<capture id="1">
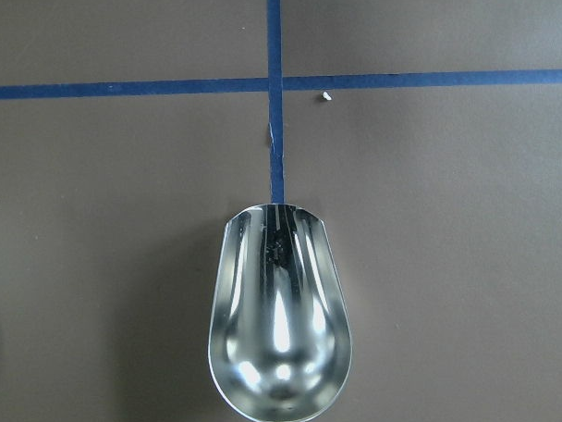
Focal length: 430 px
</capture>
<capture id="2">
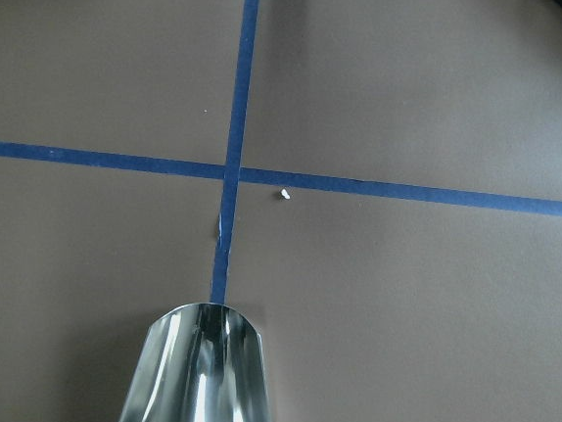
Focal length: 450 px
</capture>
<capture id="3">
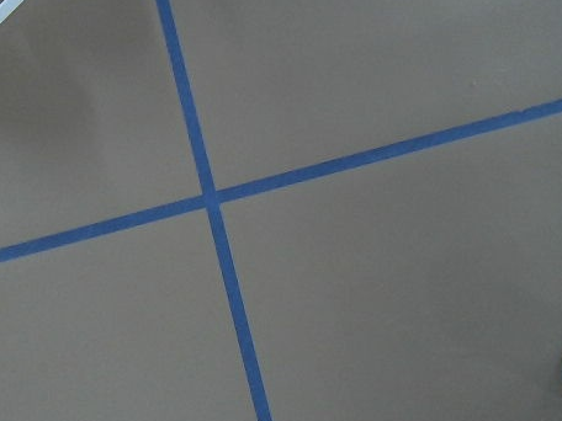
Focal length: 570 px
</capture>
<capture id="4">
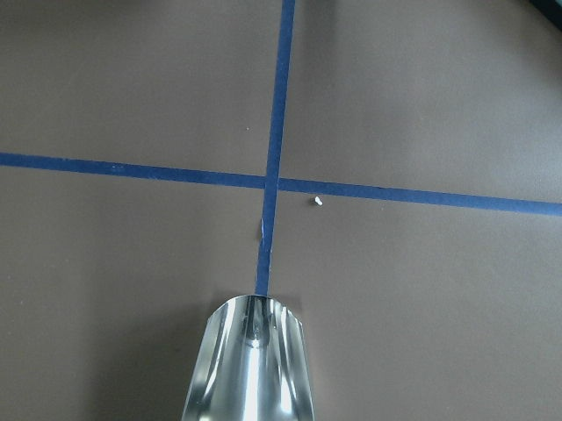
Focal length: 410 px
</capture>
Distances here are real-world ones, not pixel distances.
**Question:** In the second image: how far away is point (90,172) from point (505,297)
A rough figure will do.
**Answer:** About 297 millimeters

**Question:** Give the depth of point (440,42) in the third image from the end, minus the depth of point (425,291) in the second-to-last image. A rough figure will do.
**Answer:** -101 millimeters

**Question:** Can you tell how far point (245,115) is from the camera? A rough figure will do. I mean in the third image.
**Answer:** About 435 millimeters

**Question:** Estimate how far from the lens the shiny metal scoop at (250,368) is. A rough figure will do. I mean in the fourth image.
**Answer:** About 300 millimeters

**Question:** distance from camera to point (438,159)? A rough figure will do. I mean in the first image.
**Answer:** About 321 millimeters

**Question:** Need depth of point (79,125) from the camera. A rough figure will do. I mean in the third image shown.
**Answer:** About 435 millimeters

